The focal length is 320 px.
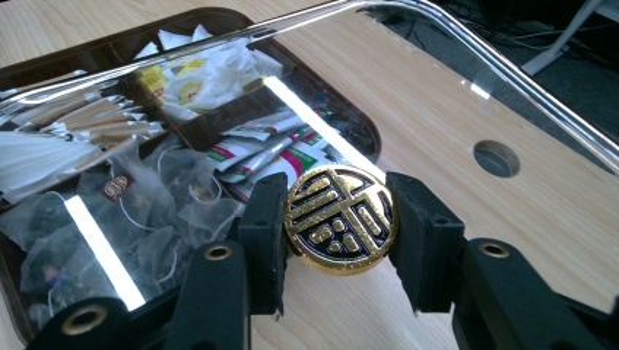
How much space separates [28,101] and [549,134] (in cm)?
52.3

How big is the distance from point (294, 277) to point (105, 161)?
0.163 m

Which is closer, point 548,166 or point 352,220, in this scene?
point 352,220

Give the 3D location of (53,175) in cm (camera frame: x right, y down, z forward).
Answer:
(-17.6, 0.1, 21.7)

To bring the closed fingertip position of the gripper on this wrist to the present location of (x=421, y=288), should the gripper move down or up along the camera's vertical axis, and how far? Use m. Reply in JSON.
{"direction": "down", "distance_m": 0.021}

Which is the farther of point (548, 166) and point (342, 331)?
point (548, 166)

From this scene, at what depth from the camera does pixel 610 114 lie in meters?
1.352

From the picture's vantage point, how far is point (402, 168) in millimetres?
315

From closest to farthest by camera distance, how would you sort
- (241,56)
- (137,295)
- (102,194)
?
(137,295), (102,194), (241,56)

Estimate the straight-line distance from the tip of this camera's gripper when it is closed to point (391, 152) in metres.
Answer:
0.228

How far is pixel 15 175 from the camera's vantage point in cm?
21.5

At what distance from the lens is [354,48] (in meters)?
0.417

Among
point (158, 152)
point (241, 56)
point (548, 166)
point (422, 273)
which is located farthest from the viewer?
point (548, 166)

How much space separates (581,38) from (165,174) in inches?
81.64

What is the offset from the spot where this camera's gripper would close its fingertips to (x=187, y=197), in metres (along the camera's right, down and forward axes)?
(-0.091, 0.009, 0.103)

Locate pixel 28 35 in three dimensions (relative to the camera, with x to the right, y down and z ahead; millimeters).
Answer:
(-332, -165, 374)

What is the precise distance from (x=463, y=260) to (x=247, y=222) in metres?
0.050

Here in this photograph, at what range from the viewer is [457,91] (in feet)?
1.275

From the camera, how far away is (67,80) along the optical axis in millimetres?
274

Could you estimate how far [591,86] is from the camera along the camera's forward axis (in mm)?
1446

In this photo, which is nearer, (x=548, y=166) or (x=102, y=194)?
(x=102, y=194)

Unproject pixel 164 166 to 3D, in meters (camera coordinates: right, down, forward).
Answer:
(-0.103, -0.006, 0.225)

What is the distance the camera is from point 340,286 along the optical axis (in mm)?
246

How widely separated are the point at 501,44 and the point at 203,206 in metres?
1.845

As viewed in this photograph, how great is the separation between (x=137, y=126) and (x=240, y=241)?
0.715 feet

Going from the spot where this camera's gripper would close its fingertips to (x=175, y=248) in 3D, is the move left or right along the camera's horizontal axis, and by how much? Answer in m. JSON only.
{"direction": "left", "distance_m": 0.093}

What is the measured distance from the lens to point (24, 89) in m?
0.260
